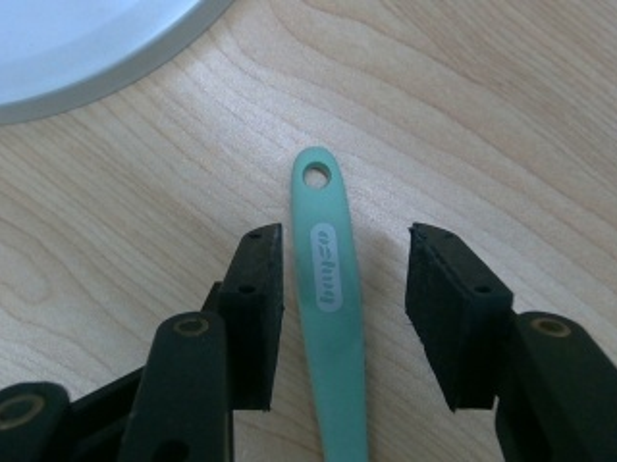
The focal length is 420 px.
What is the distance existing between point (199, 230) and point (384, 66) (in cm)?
7.6

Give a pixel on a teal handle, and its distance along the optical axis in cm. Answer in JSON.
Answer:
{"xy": [328, 289], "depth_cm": 11.9}

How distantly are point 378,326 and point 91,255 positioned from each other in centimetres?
8.8

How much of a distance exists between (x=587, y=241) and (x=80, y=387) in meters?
0.16

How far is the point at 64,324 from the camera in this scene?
12.4 centimetres

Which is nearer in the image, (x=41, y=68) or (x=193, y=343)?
(x=193, y=343)

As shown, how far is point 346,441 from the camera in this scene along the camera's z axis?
4.62 inches

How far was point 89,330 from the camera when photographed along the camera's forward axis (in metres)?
0.12

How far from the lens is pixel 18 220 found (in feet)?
0.41

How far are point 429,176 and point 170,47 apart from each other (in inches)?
3.41

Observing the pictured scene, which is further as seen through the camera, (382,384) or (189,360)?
(382,384)

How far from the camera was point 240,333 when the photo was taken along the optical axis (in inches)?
2.86

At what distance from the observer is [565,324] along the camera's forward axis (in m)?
0.07

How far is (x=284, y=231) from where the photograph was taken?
0.13 meters

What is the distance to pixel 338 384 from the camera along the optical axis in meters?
0.12

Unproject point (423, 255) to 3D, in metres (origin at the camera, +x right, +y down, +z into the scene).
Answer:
(0.024, 0.005, 0.088)

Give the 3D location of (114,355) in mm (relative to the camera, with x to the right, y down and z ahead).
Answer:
(-57, 37, 124)

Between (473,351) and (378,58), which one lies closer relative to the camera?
(473,351)
